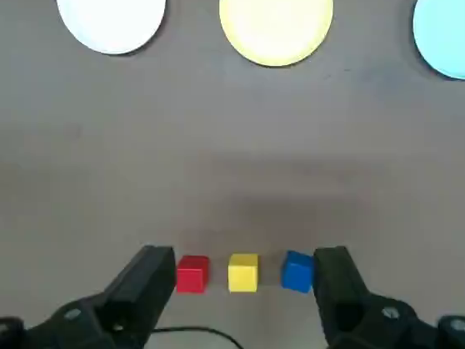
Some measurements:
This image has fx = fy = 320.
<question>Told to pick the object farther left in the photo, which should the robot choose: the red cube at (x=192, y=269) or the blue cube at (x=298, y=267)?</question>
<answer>the red cube</answer>
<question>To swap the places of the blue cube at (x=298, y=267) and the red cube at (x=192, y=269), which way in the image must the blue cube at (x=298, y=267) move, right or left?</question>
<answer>left</answer>
